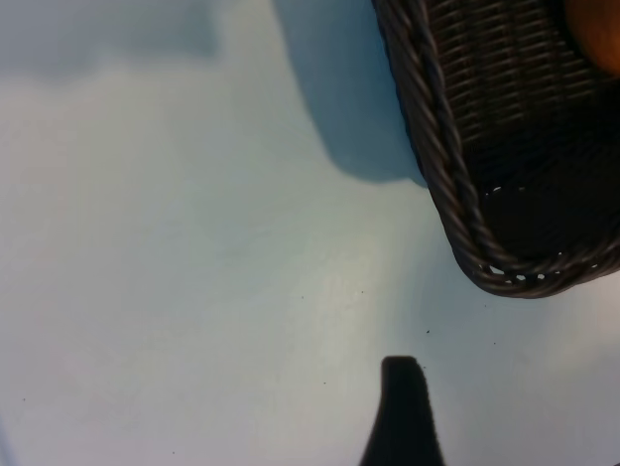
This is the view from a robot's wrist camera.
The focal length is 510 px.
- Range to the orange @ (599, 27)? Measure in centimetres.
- It's roughly 22.9 cm from the lens.
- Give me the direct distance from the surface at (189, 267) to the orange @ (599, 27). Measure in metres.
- Around 0.222 m, point to point.
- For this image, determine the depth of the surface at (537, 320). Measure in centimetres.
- It's roughly 31.3 cm from the lens.
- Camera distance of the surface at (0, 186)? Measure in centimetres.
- Roughly 22.9 cm.
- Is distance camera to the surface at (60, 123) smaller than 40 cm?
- yes
